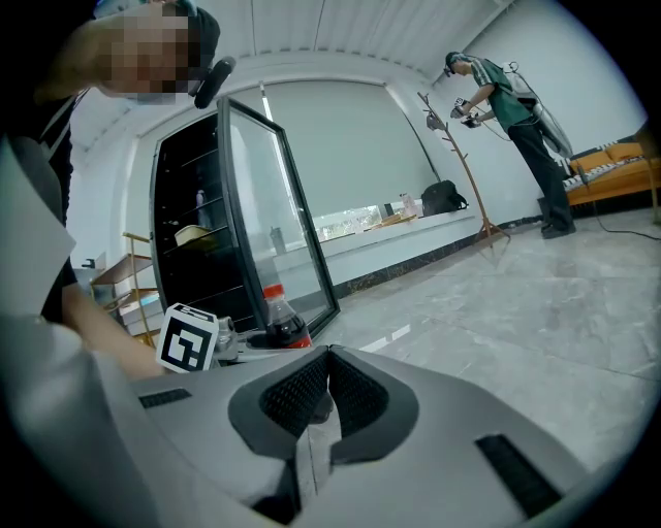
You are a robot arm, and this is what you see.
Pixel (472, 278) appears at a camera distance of 55.5 cm.
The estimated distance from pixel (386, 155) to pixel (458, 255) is 120.7 cm.
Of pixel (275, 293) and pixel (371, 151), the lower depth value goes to pixel (275, 293).
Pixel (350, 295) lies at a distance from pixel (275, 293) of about 84.5 cm.
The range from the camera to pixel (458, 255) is 110.6 cm.
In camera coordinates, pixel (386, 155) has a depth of 137.4 cm.
